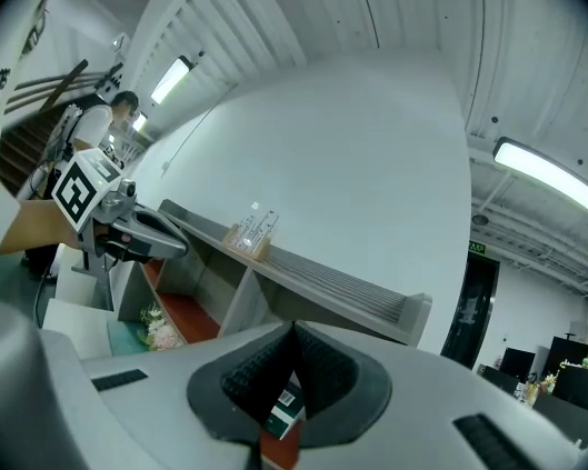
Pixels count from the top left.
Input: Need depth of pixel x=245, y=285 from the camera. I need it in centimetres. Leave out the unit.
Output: 27.3
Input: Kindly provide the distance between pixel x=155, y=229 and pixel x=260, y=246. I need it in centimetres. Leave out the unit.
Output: 22.8
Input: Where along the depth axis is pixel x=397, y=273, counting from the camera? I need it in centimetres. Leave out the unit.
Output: 29.9
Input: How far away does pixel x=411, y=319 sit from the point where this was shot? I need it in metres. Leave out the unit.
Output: 0.178
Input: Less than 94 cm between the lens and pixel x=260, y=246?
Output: Yes
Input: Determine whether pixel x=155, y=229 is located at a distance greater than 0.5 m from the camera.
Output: No
